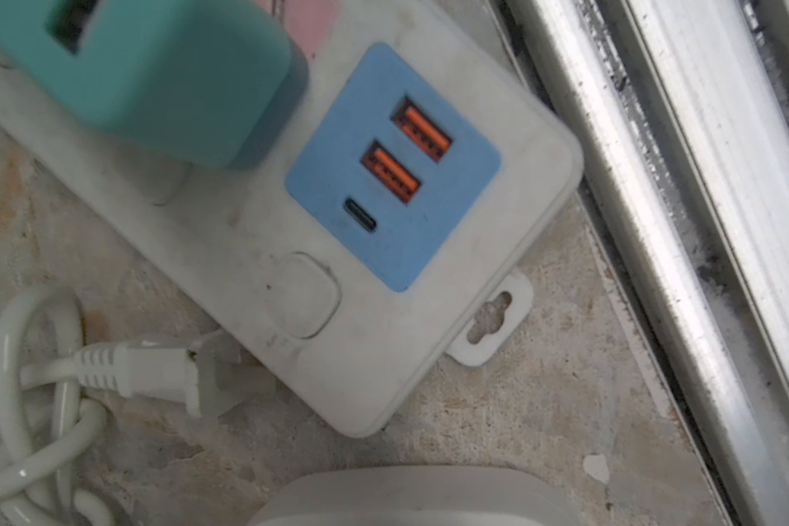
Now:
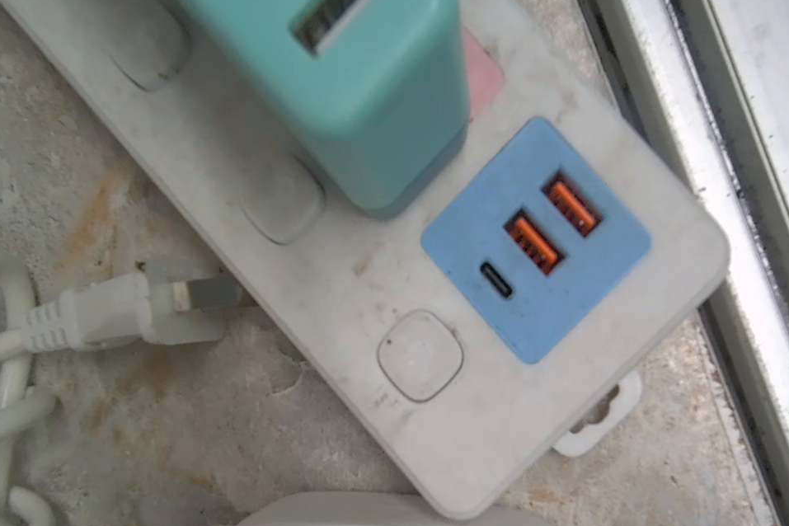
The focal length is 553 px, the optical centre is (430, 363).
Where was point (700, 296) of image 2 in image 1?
[553, 207]
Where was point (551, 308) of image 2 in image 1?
[413, 236]
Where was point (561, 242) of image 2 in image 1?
[416, 169]
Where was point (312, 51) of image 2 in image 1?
[72, 47]
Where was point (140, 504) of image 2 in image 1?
[105, 448]
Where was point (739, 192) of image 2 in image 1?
[625, 79]
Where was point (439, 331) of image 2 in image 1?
[313, 270]
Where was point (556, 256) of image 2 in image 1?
[415, 184]
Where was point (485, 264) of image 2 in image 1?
[347, 200]
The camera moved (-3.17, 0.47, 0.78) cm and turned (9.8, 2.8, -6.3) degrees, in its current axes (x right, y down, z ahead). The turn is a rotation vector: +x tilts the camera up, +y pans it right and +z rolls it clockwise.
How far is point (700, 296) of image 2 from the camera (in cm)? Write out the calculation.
In image 1: (553, 207)
Lens distortion: small, but non-square pixels can throw off triangulation
Depth ~ 11.0 cm
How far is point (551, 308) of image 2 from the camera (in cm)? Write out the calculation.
In image 1: (413, 236)
Lens distortion: small, but non-square pixels can throw off triangulation
Depth ~ 11.0 cm
